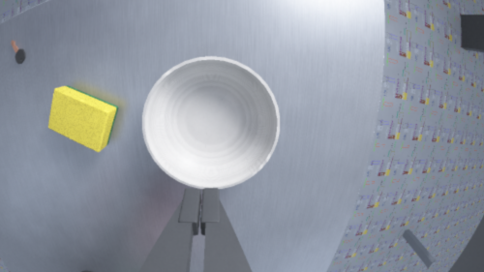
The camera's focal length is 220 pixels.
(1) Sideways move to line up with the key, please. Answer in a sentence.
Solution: The sideways correction needed to align the end effector with the key is 28.0 centimetres left.
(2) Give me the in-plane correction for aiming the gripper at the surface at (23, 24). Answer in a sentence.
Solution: The lateral and vertical move bringing the gripper in line with the surface at (23, 24) is 27.1 centimetres left and 16.2 centimetres up.
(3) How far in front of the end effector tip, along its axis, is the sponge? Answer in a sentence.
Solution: Only counting the approach direction, the sponge is forward of the fingertip plane by 12.9 centimetres.
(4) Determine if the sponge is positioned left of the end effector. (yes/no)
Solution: yes
